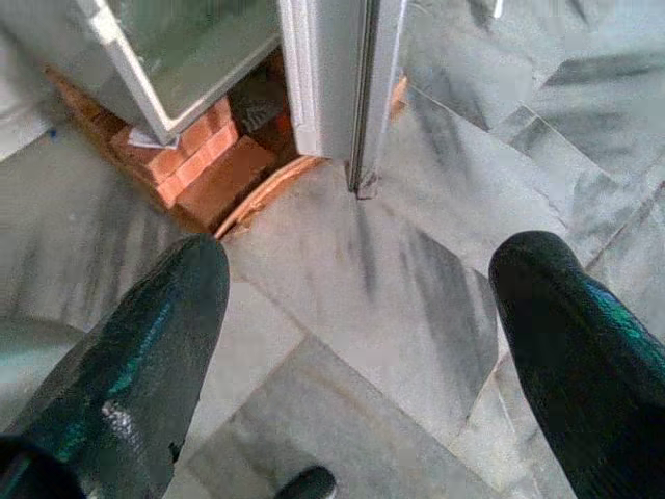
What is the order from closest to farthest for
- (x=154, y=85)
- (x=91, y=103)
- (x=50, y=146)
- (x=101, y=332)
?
(x=101, y=332), (x=154, y=85), (x=91, y=103), (x=50, y=146)

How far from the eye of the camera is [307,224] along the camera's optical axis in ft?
2.809

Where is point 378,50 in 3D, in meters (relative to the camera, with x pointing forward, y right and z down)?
(0.415, 0.046, -0.194)

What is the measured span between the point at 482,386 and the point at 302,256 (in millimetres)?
406

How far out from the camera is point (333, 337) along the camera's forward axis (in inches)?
30.31

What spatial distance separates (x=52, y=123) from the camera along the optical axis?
93.7cm

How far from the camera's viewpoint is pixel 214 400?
0.723m

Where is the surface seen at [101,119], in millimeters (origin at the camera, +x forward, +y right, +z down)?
(802, -442, -244)

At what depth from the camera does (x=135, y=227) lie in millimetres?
854

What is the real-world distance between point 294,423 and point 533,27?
111.0cm

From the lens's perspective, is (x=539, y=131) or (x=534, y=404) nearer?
(x=534, y=404)

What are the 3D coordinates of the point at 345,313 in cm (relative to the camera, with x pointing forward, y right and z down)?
(78.8, 2.5, 12.6)

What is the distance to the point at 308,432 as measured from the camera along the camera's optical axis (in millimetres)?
705

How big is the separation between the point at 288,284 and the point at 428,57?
668 mm

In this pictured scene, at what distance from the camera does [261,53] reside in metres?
0.729

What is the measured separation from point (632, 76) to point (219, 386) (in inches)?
46.45

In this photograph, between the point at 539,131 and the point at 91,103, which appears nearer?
the point at 91,103

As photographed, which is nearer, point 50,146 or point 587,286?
point 587,286

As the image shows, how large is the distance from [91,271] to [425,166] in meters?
0.715

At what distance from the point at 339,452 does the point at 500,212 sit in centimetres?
56.6

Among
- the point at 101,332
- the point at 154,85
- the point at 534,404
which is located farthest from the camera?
the point at 154,85

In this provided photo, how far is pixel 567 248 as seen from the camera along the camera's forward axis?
0.103 m

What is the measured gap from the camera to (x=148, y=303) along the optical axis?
6.9cm
